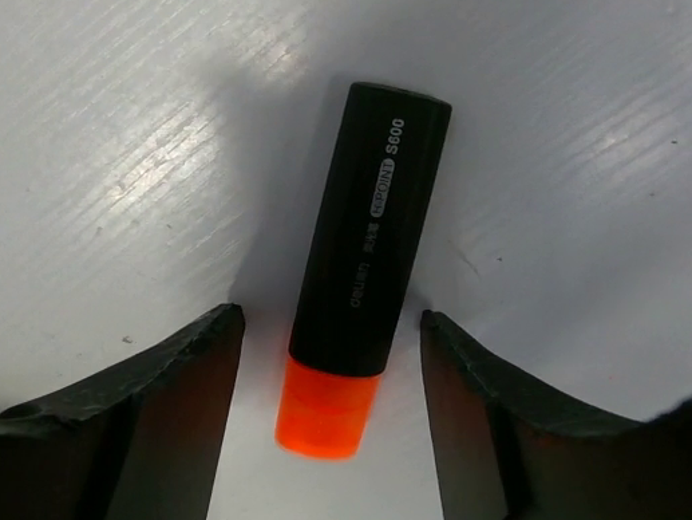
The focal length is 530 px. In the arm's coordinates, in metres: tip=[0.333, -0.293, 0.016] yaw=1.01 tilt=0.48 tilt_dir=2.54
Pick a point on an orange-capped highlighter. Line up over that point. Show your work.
Orange-capped highlighter: at (380, 181)
Spot straight below the gripper: (328, 319)
Offset right in the image ~ 0.013 m
Offset up in the image ~ 0.043 m
Image right, in the arm's axes = (cos(yaw), sin(yaw)) = (cos(1.01), sin(1.01)) = (0.532, 0.847)
Image up, in the arm's axes = (-sin(yaw), cos(yaw)) = (-0.847, 0.532)
Move = offset right * image right + offset up * image up = 0.013 * (0.532, 0.847) + 0.043 * (-0.847, 0.532) = (-0.030, 0.034) m
Goal = tip + move = (0.333, -0.293) + (-0.030, 0.034) = (0.303, -0.259) m
Distance to move = sqrt((-0.030)**2 + 0.034**2) = 0.045 m
Lined up to begin with (within 0.02 m)? 0.045 >= 0.02, so no
